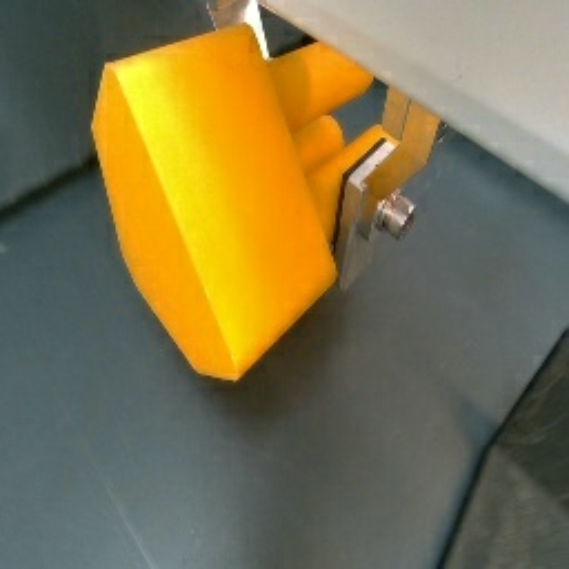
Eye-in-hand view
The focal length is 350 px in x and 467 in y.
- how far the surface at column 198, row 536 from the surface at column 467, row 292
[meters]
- 0.141 m
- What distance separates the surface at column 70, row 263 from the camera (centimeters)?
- 16.0 cm
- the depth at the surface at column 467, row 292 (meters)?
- 0.166 m
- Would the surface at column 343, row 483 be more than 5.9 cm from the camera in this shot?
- yes
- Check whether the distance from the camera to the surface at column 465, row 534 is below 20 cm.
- yes
